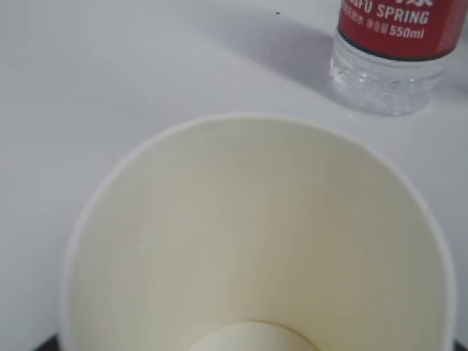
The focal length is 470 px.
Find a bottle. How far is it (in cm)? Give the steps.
Position in the image: (402, 16)
Opposite edges: (338, 26), (455, 45)
Size in pixels = √((455 − 338)² + (45 − 26)²) = 119 px
Real size ≈ 5.3 cm
Depth = focal length × real size ÷ size in pixels = 470 × 5.3 ÷ 119 = 20.9 cm
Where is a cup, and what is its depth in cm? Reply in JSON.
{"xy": [260, 274], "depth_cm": 13.4}
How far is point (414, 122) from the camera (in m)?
0.237
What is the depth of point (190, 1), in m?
0.339
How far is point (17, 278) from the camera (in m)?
0.165
